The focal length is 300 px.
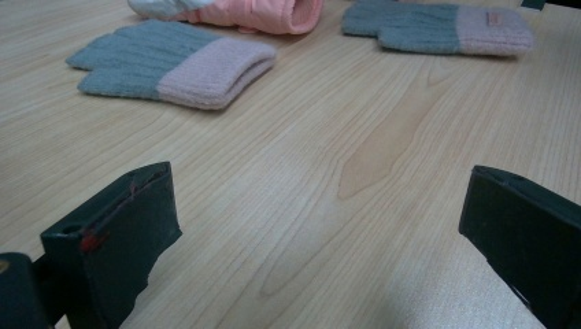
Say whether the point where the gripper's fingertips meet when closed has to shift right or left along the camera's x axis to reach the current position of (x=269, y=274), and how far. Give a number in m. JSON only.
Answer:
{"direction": "left", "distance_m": 0.018}

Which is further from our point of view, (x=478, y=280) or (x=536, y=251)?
(x=478, y=280)

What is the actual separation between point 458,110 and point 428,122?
0.03 meters

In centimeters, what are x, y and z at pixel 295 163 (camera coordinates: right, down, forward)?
(0.3, -0.1, 16.6)

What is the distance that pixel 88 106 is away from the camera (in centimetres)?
20.5

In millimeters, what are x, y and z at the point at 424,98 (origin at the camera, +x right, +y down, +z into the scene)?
(94, -47, 208)

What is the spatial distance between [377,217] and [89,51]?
0.850ft

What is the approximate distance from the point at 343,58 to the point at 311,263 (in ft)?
0.60

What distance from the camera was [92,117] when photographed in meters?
0.20

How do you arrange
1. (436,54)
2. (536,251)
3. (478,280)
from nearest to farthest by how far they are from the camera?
(536,251), (478,280), (436,54)

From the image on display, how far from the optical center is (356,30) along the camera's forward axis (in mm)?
269

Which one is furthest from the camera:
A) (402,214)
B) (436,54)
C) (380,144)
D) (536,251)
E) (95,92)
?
(436,54)

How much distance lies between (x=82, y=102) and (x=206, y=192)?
0.13 metres

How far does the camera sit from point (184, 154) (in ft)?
0.56

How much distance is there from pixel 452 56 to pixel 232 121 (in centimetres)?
19.3

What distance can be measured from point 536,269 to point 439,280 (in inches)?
2.38

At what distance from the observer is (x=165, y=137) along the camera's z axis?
18.2cm

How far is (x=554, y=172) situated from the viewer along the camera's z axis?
16.1 cm

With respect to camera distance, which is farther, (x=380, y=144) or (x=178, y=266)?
(x=380, y=144)

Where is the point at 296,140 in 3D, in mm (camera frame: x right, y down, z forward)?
(4, -15, 179)

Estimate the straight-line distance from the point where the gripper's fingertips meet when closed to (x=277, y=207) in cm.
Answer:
3.9

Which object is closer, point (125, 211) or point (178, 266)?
point (125, 211)

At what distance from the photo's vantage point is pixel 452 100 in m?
0.20

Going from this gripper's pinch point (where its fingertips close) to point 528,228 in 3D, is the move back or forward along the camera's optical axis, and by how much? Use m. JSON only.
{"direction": "back", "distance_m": 0.047}

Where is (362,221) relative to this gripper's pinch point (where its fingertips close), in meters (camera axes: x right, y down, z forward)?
(0.024, 0.019, 0.027)

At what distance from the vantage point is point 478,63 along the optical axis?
0.24 meters

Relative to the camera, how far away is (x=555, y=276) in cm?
6.2
